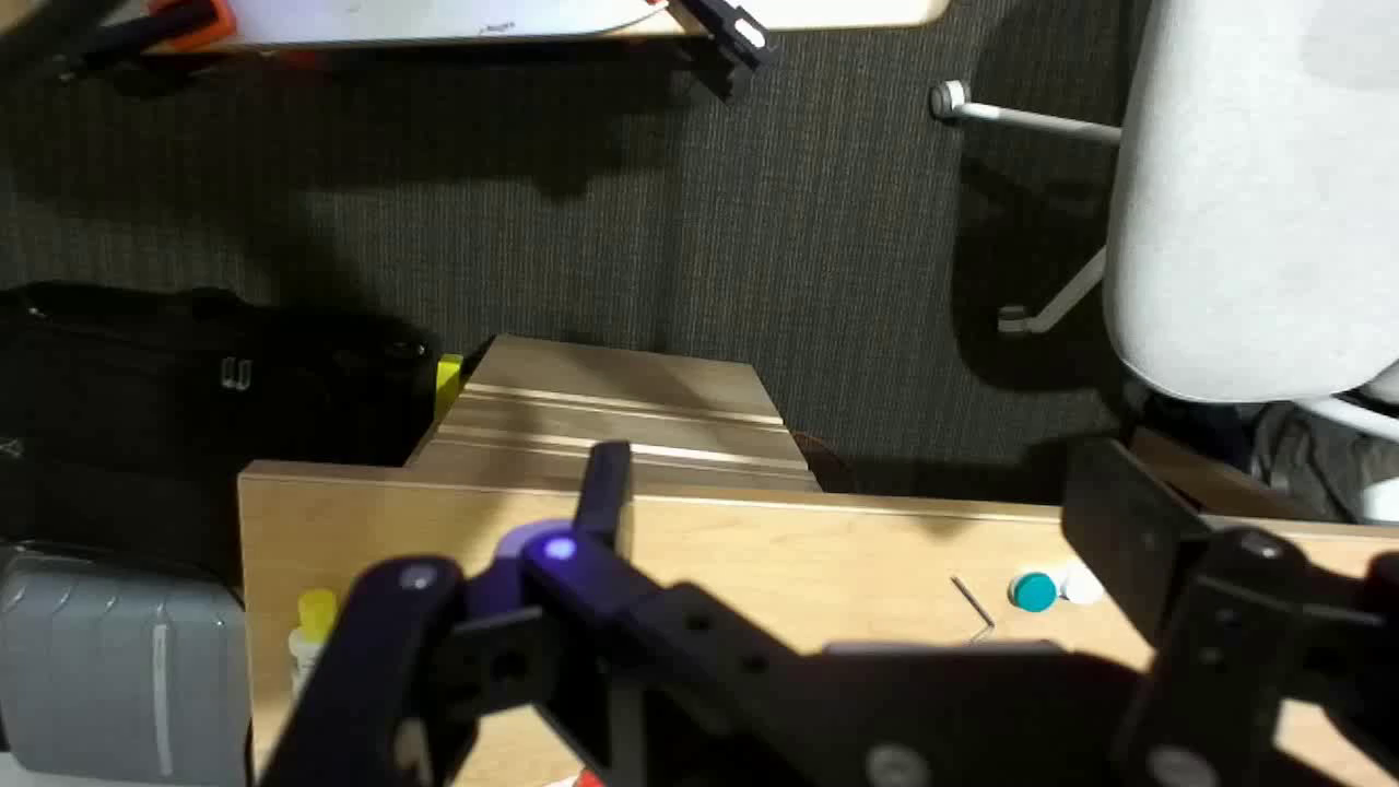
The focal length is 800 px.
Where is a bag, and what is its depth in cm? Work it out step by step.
Pixel: (162, 386)
Edges: (181, 562), (226, 292)
Size in the image = sqrt((226 - 181)**2 + (562 - 292)**2) = 274 px
Physical size ~ 38.5 cm
Distance = focal length * physical size / size in the image = 800 * 38.5 / 274 = 112.4 cm
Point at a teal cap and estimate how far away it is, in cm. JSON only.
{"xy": [1036, 591], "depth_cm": 58.7}
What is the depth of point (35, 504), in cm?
107.7
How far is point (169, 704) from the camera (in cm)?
116.4
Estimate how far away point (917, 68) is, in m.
1.21
